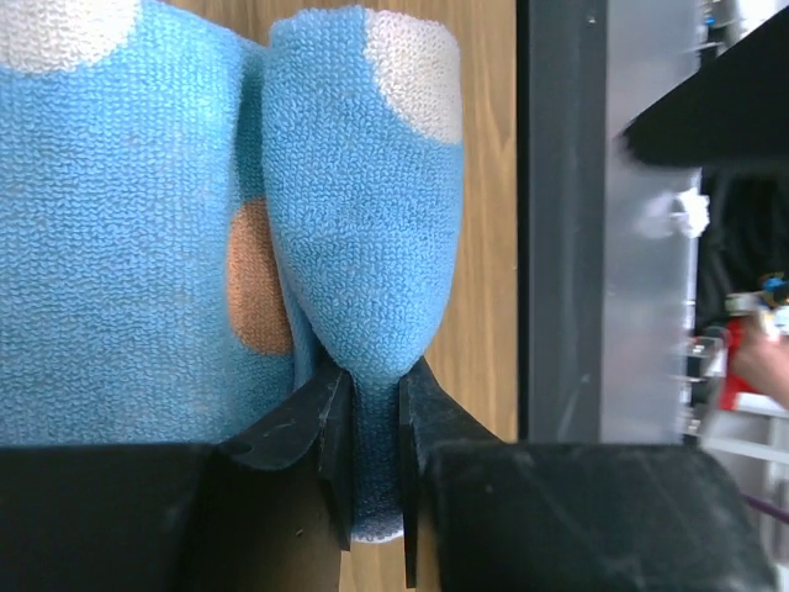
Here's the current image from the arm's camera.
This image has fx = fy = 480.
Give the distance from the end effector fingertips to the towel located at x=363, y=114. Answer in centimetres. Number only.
7.2
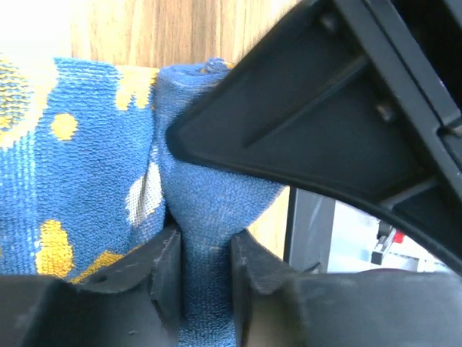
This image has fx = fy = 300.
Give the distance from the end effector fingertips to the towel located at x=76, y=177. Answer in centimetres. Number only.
6.7
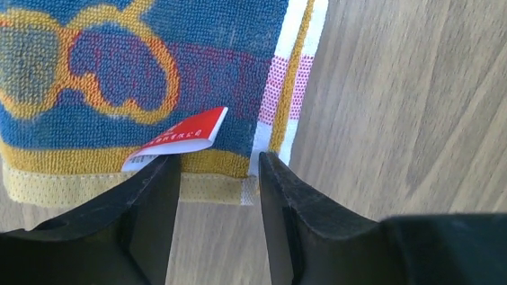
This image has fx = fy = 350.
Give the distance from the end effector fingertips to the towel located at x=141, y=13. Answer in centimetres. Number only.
6.5
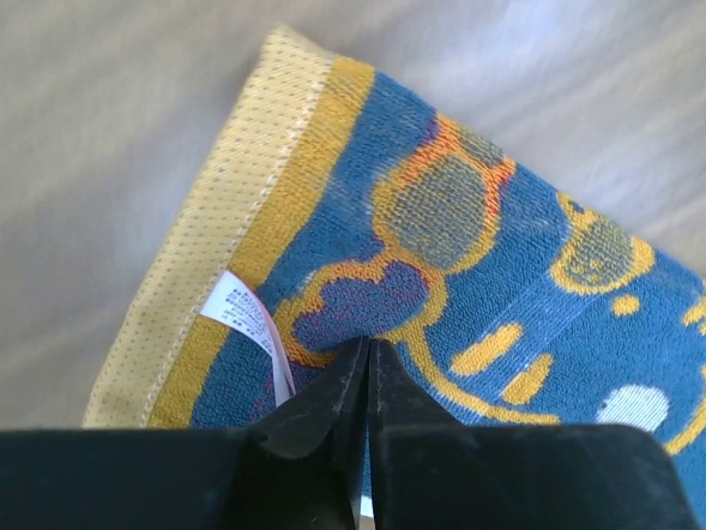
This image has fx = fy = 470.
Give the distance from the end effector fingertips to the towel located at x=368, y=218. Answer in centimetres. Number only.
4.2
